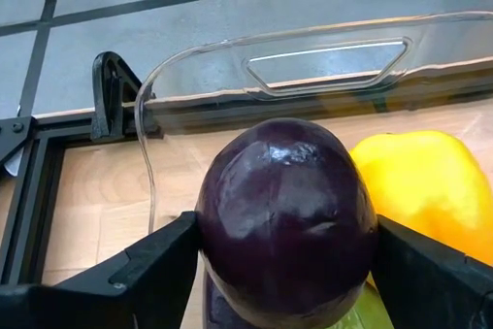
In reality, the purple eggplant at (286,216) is 6 centimeters wide.
